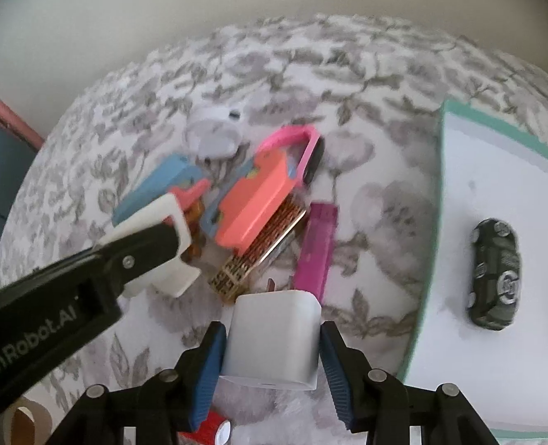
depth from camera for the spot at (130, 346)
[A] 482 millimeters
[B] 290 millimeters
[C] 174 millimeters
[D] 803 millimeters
C
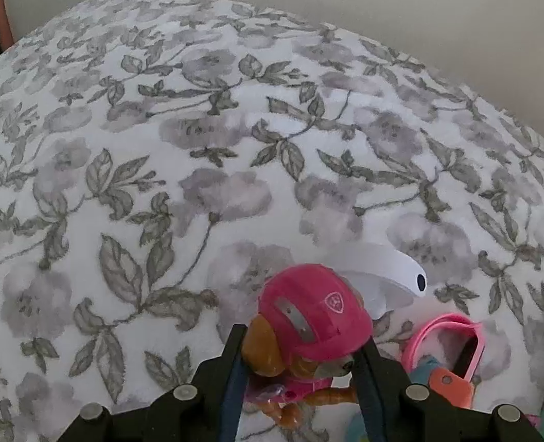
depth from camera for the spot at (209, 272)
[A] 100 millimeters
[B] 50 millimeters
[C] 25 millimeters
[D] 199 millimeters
D
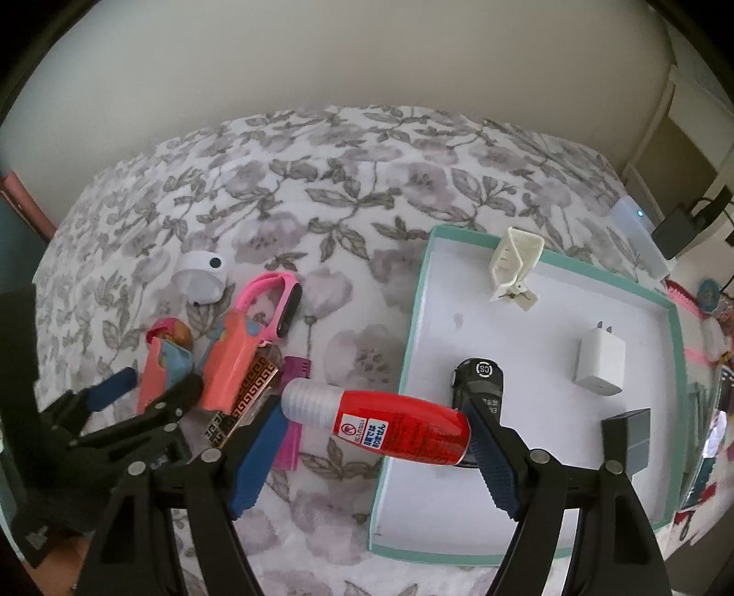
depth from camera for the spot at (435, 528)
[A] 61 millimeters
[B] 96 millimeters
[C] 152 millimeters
C
